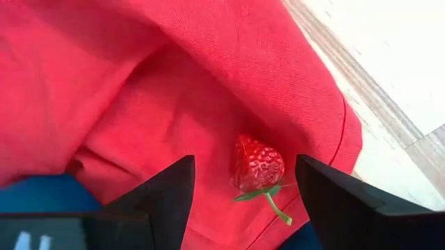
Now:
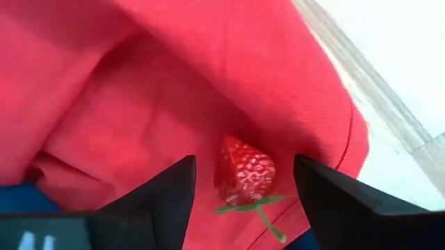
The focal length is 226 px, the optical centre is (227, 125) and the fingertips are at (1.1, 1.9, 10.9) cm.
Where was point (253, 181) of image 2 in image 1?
[263, 170]
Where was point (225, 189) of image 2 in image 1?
[239, 177]
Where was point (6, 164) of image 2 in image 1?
[51, 157]
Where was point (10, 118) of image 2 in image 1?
[59, 119]
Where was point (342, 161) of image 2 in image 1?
[336, 155]
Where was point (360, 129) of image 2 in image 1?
[354, 126]
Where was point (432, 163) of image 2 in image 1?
[425, 158]
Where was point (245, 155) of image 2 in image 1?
[256, 148]
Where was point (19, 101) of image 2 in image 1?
[67, 104]
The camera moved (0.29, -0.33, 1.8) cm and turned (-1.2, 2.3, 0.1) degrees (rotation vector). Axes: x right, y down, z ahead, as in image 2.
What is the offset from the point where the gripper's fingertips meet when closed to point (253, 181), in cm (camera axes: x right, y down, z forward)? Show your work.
In image 1: (263, 170)
Lens distortion: small
Corrected for the turn = (263, 170) rotated by (1.2, -2.3, -0.1) degrees = (254, 165)
Shift in y = 165 - 181 = -16 px
Pixels from centre = 165 - 125 = 40 px
Depth = (focal length × move down - pixels from centre × move ahead) / shift = (226 × (-0.33) - 40 × 1.8) / (-16) = (-74.58 - 72) / (-16) = -146.58 / (-16) = 9.2 cm
Right of the camera = (x - centre x) × depth / focal length = (253 - 227) × 9.2 / 226 = 1.1 cm
Down from the camera = (y - centre y) × depth / focal length = (181 - 125) × 9.2 / 226 = 2.3 cm
Offset = (right, down, depth) - fingertips = (1.1, 2.3, 9.2) - (1.1, 1.9, 10.9) = (0.0, 0.4, -1.7) cm
Between the fingers? yes
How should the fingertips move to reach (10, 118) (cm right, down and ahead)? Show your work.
In image 1: (59, 119)
Lens distortion: small
Corrected for the turn = (59, 119) rotated by (1.2, -2.3, -0.1) degrees = (44, 114)
Shift in x = 44 - 10 = 34 px
Pixels from centre = 44 - 227 = -183 px
Depth = (focal length × move right - pixels from centre × move ahead) / shift = (226 × 0.29 - (-183) × 1.8) / 34 = (65.54 - (-329.4)) / 34 = 394.94 / 34 = 11.6 cm
Right of the camera ≈ -11.3 cm
Down from the camera ≈ -0.4 cm
Offset = (right, down, depth) - fingertips = (-11.3, -0.4, 11.6) - (1.1, 1.9, 10.9) = (-12.4, -2.3, 0.7) cm
Between the fingers? no
